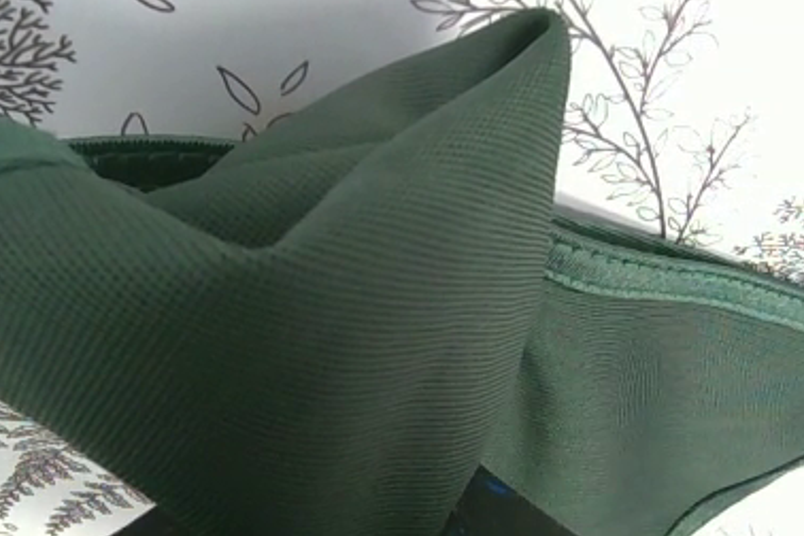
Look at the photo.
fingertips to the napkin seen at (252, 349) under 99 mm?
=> Yes
